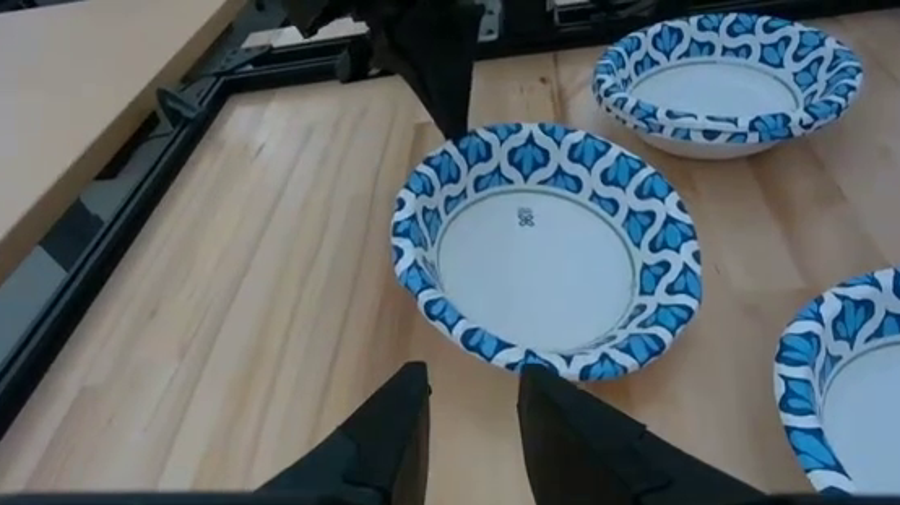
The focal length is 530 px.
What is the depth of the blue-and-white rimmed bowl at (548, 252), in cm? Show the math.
Physical span: about 17.8 cm
Edge pixels: (392, 251), (699, 251)
Span in the image = 699 - 392 = 307 px
Distance from the camera = focal length * physical span / span in the image = 530 * 17.8 / 307 = 30.7 cm
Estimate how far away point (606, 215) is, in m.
0.342
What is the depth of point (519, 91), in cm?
53.5
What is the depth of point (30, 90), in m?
0.693
